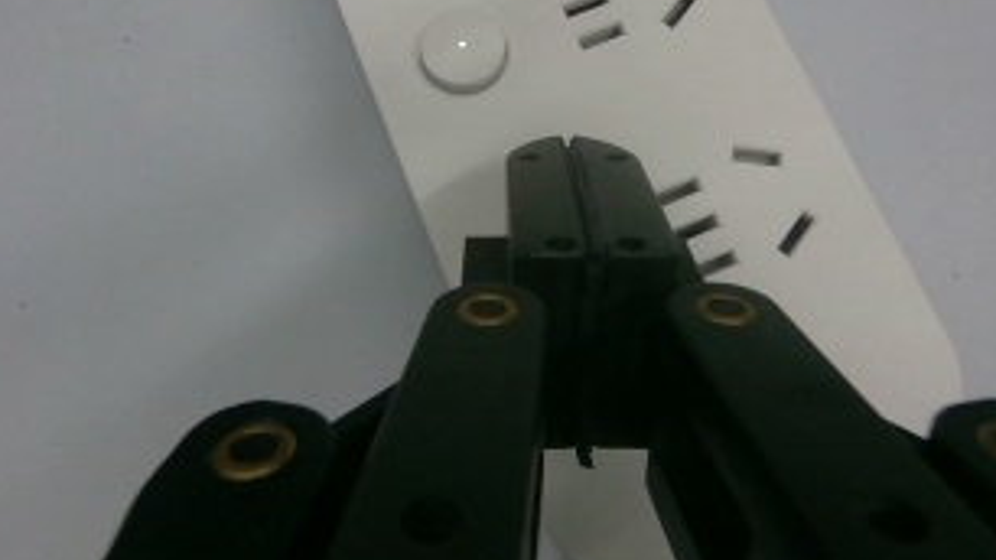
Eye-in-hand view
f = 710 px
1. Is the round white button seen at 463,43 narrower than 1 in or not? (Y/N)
Y
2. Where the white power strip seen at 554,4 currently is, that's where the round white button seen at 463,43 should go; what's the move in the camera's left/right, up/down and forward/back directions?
0.6 in to the right, then 0.3 in up, then 0.1 in forward
